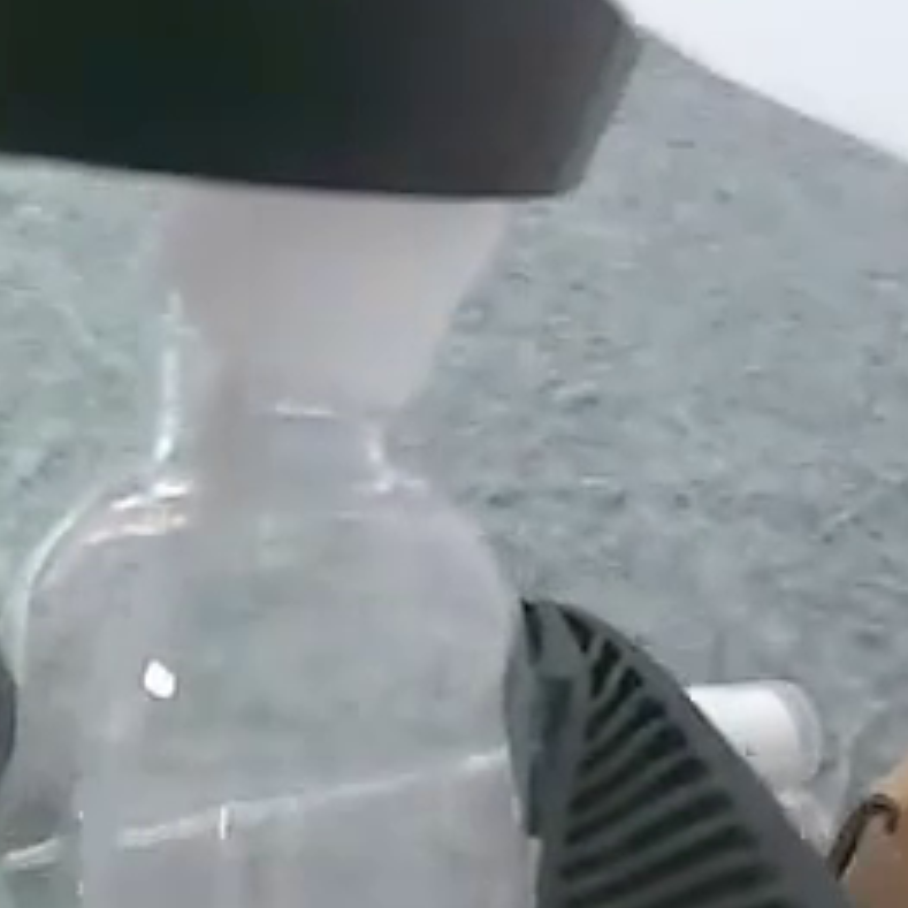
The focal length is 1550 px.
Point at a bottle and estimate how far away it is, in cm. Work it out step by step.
Position in the image: (253, 892)
Endpoints: (5, 664), (512, 664)
Size in the image = 512 - 5 = 507 px
Actual size ~ 3.9 cm
Distance = focal length * actual size / size in the image = 1550 * 3.9 / 507 = 11.9 cm
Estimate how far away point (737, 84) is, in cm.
51.6
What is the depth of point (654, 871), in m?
0.094
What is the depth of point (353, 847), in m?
0.119
